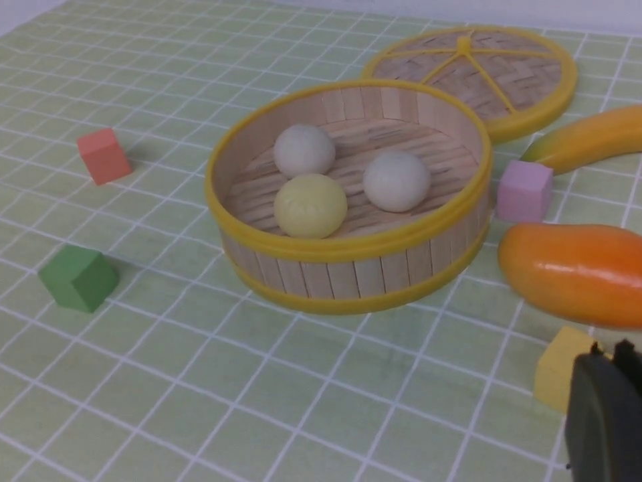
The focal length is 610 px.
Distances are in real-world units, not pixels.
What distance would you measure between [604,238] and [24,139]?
61.3 cm

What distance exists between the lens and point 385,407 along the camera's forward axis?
370 millimetres

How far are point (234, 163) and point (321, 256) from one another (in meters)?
0.161

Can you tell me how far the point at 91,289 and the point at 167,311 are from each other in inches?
2.36

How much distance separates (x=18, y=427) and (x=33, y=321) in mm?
96

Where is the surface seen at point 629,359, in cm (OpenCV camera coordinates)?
(5.3, 2.0, 10.0)

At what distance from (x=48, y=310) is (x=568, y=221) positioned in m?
0.410

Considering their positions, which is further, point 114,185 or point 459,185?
point 114,185

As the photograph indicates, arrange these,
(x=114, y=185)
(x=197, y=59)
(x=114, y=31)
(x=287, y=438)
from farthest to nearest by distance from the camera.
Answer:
1. (x=114, y=31)
2. (x=197, y=59)
3. (x=114, y=185)
4. (x=287, y=438)

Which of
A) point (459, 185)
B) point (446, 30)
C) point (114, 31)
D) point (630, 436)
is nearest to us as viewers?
point (630, 436)

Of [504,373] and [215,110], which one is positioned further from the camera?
[215,110]

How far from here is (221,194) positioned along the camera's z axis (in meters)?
0.498

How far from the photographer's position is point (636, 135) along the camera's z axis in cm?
49.1

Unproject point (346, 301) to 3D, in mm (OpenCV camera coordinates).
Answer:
(18, 42, 423)

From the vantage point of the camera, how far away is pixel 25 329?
18.80 inches

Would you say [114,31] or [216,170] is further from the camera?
[114,31]

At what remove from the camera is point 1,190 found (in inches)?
24.83

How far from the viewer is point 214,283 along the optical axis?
0.478 metres

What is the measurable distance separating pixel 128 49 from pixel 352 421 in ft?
2.183

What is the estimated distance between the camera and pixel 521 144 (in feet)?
1.794

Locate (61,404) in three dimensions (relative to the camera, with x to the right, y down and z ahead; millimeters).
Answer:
(-171, 109, 418)

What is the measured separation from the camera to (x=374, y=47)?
0.738 meters

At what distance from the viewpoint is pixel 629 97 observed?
1.881 feet
